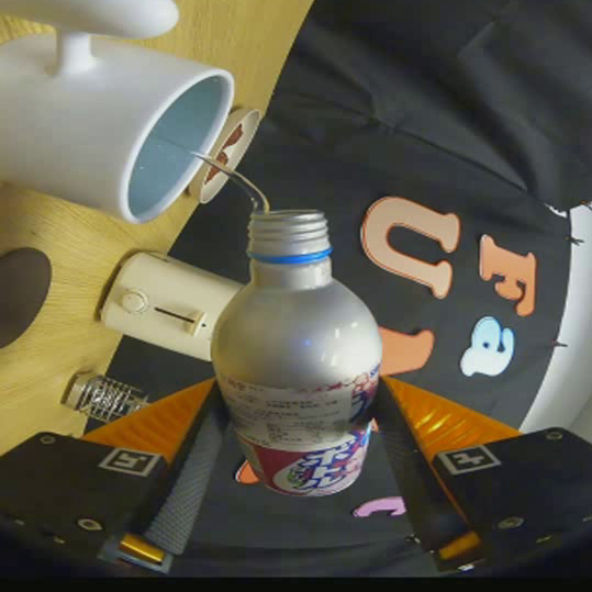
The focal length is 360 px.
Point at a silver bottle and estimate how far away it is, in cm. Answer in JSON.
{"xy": [298, 347], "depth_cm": 10.6}
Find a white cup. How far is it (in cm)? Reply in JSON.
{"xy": [78, 116], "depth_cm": 7.8}
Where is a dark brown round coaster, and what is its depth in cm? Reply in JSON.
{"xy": [4, 298], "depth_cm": 17.9}
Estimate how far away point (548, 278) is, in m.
0.78
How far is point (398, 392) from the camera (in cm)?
12.2
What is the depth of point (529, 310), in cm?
75.4
